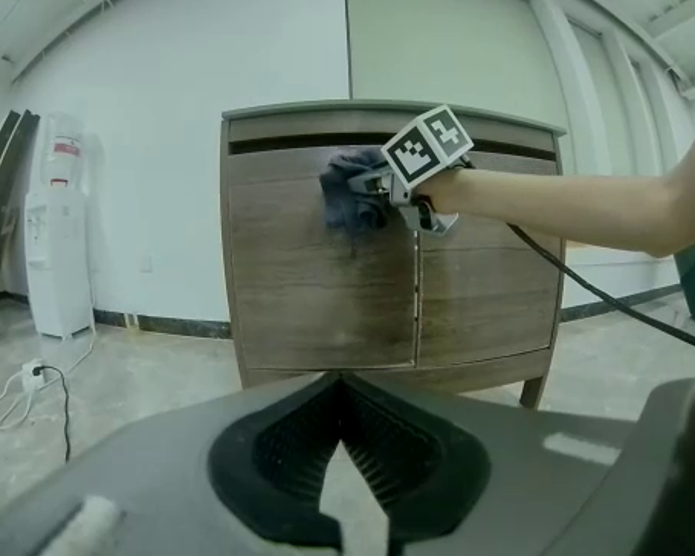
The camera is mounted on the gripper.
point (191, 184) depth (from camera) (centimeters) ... 86
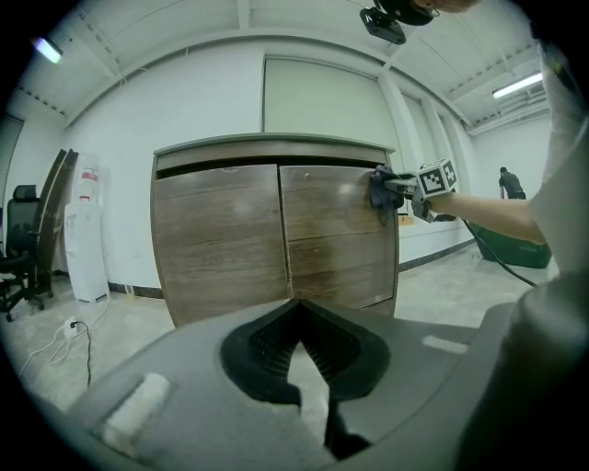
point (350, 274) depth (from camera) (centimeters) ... 38
